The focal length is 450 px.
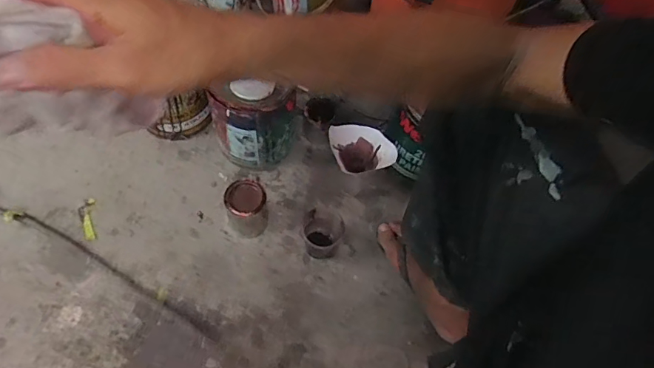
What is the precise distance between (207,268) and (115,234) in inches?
7.41

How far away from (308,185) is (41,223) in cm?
51.4

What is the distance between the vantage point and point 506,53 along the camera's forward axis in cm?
35.0

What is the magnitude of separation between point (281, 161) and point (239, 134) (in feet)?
0.479

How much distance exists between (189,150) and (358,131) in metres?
0.364

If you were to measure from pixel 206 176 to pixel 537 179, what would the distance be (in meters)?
0.644

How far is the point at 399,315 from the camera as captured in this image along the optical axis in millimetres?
830

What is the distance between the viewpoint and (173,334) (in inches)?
30.59

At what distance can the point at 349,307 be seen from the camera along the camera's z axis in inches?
32.82

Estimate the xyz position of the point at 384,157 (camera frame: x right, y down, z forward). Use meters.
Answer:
(0.108, -0.049, 0.846)

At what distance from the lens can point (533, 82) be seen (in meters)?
0.354

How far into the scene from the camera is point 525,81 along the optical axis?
357 mm

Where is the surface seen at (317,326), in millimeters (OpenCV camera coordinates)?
(-17, 255, 809)

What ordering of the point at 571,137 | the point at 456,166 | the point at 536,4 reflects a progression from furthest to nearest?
the point at 536,4 → the point at 456,166 → the point at 571,137

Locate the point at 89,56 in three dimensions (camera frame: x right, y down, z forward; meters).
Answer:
(-0.132, -0.071, 0.251)

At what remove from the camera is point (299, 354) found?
784 mm

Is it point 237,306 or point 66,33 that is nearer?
point 66,33

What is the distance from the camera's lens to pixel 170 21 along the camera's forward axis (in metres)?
0.269

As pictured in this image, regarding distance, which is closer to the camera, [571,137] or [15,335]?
[571,137]

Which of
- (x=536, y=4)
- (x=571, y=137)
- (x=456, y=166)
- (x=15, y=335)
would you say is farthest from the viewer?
(x=536, y=4)

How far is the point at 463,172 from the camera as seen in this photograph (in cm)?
59.6

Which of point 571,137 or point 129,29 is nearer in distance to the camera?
point 129,29

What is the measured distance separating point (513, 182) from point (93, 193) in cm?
76.8
